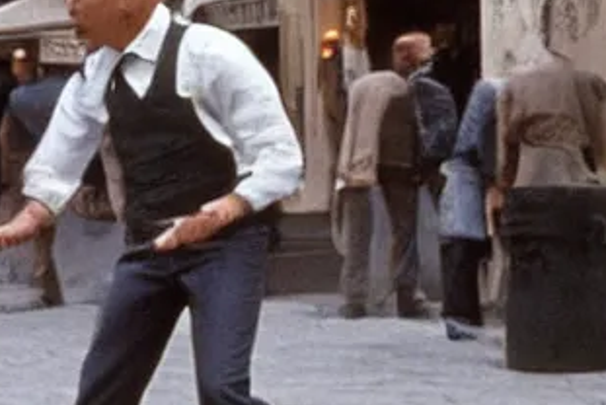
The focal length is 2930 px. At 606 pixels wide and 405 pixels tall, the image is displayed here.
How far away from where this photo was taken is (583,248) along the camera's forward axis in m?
13.9

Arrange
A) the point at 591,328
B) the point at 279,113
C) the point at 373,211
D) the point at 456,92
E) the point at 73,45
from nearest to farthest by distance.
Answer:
the point at 279,113, the point at 591,328, the point at 373,211, the point at 456,92, the point at 73,45

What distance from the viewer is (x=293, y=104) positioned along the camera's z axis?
84.7ft

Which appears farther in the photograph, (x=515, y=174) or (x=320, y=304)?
(x=320, y=304)

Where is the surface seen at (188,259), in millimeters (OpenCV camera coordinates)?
(-280, 140, 7139)

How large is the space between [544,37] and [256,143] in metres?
11.2

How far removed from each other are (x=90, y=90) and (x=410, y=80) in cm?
1025

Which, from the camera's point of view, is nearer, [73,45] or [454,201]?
[454,201]

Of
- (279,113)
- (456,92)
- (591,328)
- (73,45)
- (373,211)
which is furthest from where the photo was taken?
(73,45)

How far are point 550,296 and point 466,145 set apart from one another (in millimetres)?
2552

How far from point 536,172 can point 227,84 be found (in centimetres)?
825

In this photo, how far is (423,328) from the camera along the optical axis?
1664 cm

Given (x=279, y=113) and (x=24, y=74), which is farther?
(x=24, y=74)

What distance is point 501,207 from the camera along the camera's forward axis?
15.3 m

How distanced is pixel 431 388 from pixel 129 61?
5859 mm

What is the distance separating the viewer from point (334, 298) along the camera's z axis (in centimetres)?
1943

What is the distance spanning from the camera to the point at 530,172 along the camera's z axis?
1524cm

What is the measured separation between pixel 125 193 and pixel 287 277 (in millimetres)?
12712

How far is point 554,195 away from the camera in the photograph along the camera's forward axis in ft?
45.7

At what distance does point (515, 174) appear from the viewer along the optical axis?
15.4m

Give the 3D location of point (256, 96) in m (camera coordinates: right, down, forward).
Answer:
(-0.11, -0.26, 7.06)

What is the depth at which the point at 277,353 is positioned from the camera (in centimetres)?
1472

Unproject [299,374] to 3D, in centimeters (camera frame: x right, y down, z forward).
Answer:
(-2, 79, 1343)
